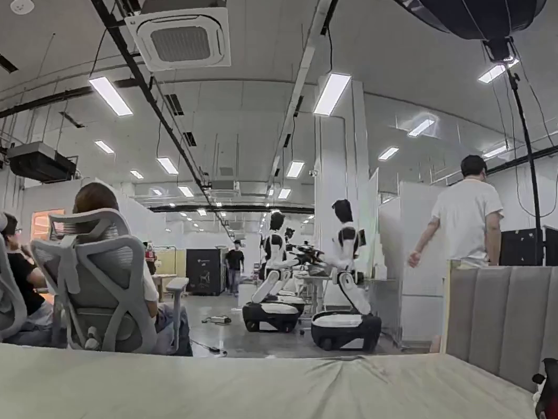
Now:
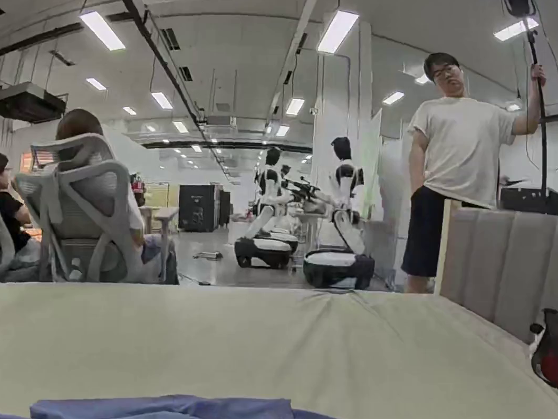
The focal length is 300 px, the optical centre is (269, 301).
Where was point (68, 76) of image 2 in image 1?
[78, 139]
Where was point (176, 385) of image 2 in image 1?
out of view
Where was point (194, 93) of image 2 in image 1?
[198, 157]
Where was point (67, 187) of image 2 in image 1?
[85, 258]
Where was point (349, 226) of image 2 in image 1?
[354, 287]
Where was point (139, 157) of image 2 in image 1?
[147, 221]
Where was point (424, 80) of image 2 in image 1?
[416, 133]
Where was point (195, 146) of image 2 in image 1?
[200, 210]
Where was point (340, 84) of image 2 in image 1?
[337, 145]
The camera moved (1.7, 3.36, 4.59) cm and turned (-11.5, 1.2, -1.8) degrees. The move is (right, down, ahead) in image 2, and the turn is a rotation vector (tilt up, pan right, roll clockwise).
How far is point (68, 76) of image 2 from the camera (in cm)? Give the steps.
In image 1: (78, 139)
Lens distortion: too large to triangulate
Depth by eye ~ 437.0 cm
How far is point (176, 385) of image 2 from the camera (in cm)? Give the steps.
In image 1: out of view, so can't triangulate
Depth by eye ~ 43.6 cm
